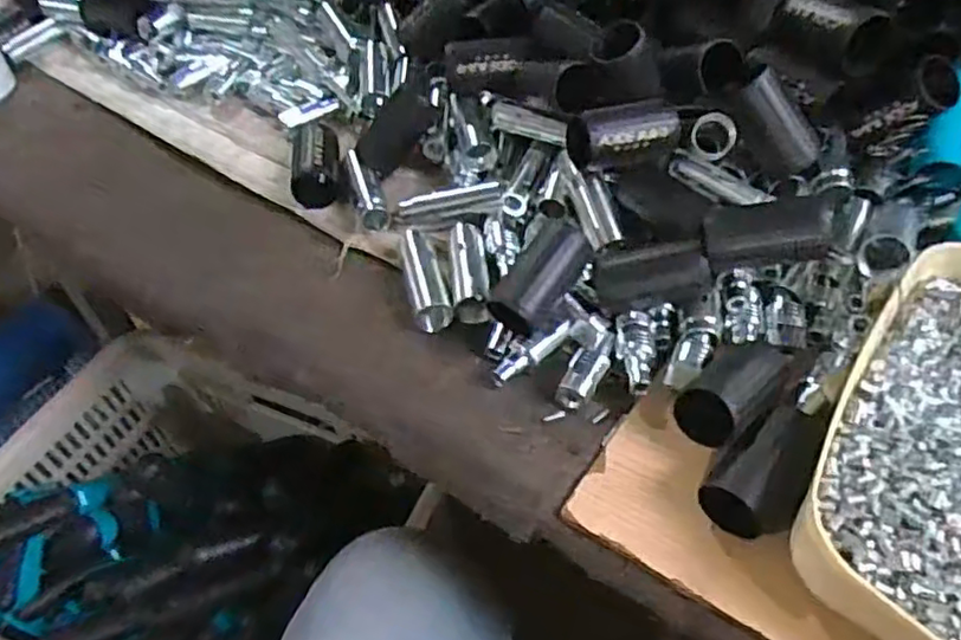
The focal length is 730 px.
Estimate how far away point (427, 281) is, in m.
0.46
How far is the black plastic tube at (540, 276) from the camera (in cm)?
41.5
